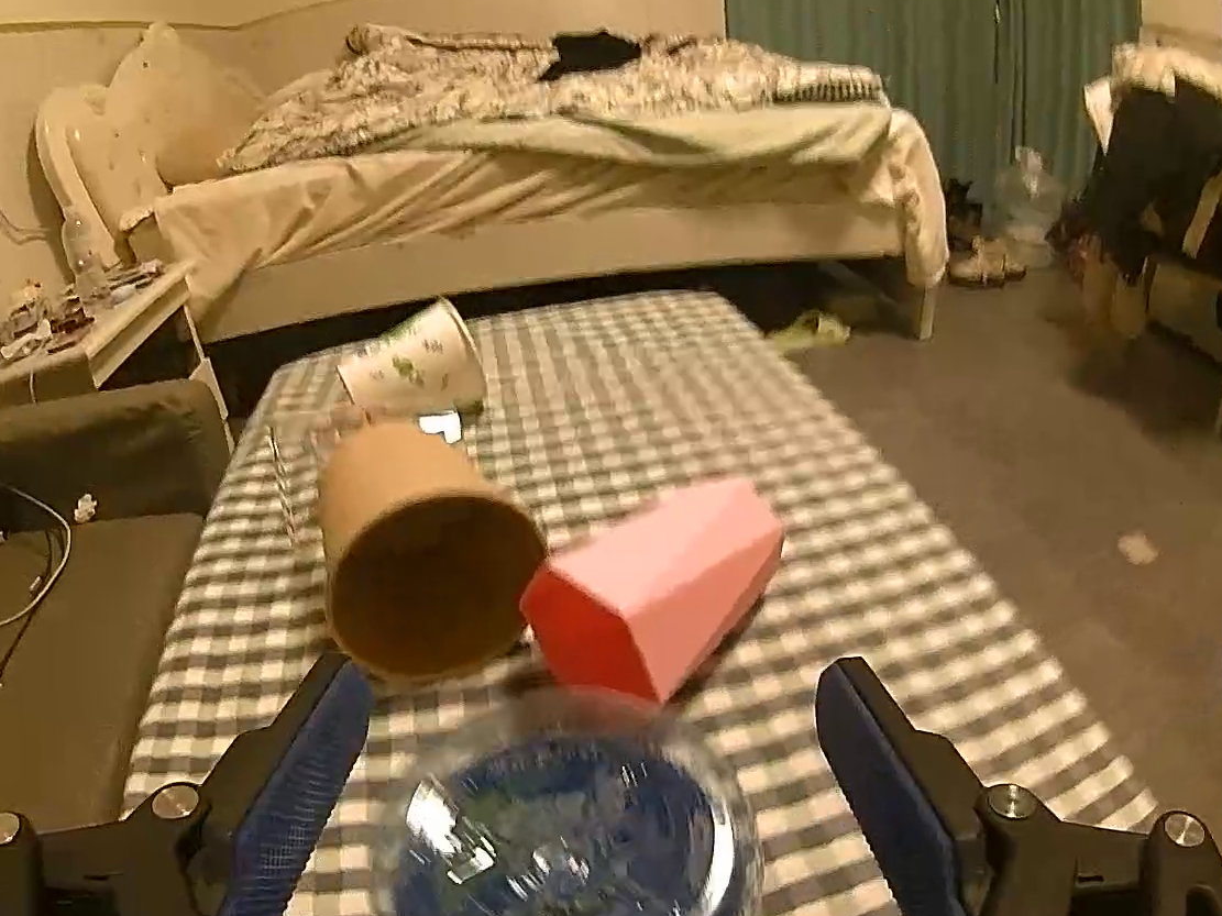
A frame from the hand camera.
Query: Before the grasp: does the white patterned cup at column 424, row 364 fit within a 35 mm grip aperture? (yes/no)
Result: No
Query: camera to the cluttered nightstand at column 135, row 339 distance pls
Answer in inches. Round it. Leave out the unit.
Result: 40
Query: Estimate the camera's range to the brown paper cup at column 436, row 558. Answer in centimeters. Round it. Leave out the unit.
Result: 30
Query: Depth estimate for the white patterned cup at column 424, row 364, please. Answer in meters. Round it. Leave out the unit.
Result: 0.40
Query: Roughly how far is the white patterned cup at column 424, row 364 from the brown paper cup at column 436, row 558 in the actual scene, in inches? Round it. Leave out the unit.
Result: 6
